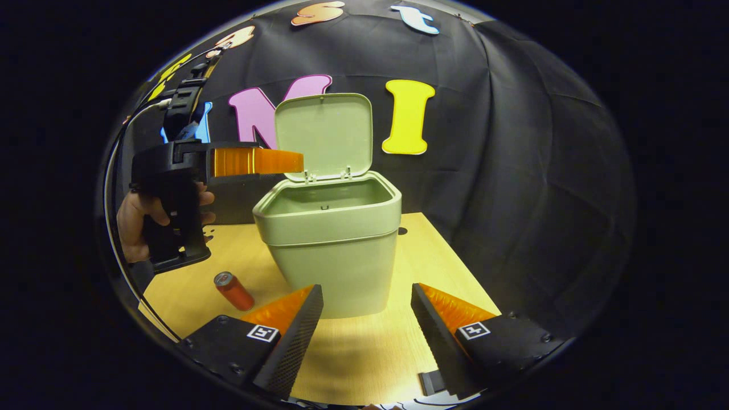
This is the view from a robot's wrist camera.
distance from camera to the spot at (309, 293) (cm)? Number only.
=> 12.2
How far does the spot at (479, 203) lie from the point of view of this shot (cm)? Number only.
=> 65.4
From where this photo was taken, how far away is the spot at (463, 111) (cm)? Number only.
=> 47.9
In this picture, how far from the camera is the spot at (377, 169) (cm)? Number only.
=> 61.2
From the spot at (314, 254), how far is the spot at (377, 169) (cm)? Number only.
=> 46.2
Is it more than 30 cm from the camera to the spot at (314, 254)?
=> No
